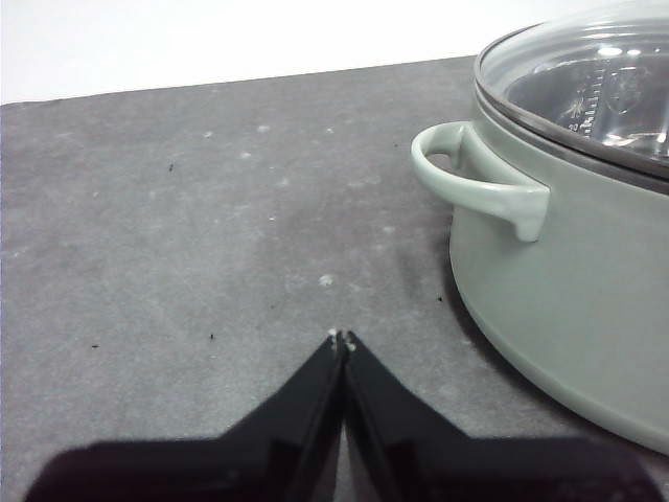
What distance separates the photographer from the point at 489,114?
20.9 centimetres

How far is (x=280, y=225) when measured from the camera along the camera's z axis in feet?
1.280

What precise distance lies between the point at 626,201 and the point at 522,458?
131 millimetres

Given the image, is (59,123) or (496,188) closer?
(496,188)

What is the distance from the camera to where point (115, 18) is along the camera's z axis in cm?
65.0

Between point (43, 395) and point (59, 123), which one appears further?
point (59, 123)

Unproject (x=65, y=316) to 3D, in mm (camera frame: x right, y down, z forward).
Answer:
(-185, 43, 318)

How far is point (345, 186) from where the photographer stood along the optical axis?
43.5 cm

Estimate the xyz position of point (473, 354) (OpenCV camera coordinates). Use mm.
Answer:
(74, 58, 271)

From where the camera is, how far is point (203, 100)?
647mm

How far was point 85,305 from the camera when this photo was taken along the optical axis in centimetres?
32.5

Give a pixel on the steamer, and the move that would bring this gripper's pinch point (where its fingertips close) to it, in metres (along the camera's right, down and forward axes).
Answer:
(554, 315), offset (0.088, -0.001, 0.065)

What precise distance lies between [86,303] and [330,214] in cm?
19.2

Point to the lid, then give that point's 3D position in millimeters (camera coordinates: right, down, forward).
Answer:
(596, 85), at (157, -103, 296)

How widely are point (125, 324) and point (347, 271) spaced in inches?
5.91

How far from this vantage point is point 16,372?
282 mm

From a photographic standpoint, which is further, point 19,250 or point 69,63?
point 69,63

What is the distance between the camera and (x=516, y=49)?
26.9 centimetres

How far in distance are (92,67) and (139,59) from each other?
0.223 ft
